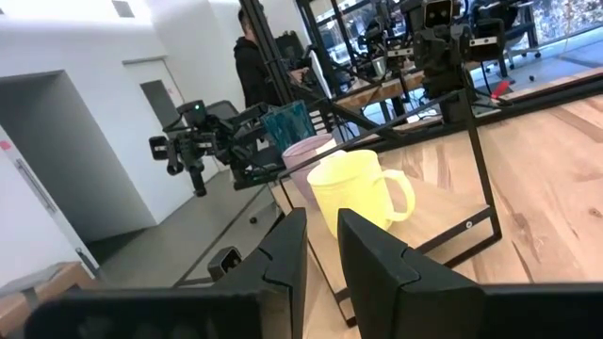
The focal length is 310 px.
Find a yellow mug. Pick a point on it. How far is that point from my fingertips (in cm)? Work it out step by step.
Where the fingertips would meet: at (331, 221), depth ≈ 10.9 cm
Yellow mug: at (346, 180), depth ≈ 32.2 cm
Ahead = object depth - fingertip depth = 32.2 - 10.9 = 21.3 cm
Right of the fingertips ≈ 3.6 cm
Down from the fingertips ≈ -0.6 cm
Distance = √(ahead² + right² + down²) = √(21.3² + 3.6² + (-0.6)²) = 21.6 cm
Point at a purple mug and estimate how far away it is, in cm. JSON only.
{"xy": [302, 151], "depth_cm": 48.7}
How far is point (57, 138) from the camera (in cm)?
347.6
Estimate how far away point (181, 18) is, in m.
4.216
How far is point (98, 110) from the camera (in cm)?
352.2
